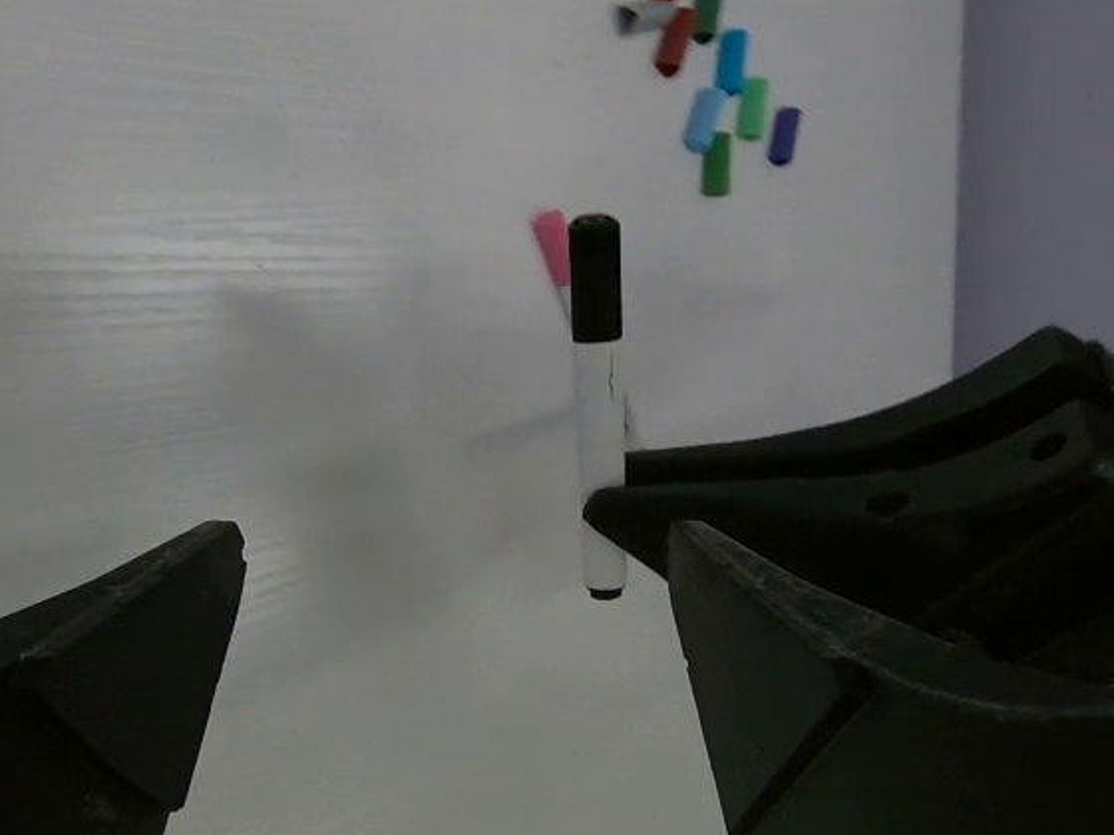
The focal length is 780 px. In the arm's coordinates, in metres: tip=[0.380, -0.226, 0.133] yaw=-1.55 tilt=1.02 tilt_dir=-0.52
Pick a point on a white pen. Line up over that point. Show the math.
White pen: pixel (593, 233)
Where the gripper would land: (218, 482)
Offset right in the image ≈ 0.047 m
Offset up in the image ≈ 0.064 m
Image right, in the arm's axes = (cos(yaw), sin(yaw)) = (cos(-1.55), sin(-1.55)) = (0.021, -1.000)
Image up, in the arm's axes = (-sin(yaw), cos(yaw)) = (1.000, 0.021)
Move = offset right × image right + offset up × image up = 0.047 × (0.021, -1.000) + 0.064 × (1.000, 0.021) = (0.065, -0.046) m
Target = tip + move = (0.380, -0.226) + (0.065, -0.046) = (0.445, -0.272) m
Distance to move = √(0.065² + (-0.046)²) = 0.080 m
Lined up already (within 0.02 m)? 0.080 ≥ 0.02, so no
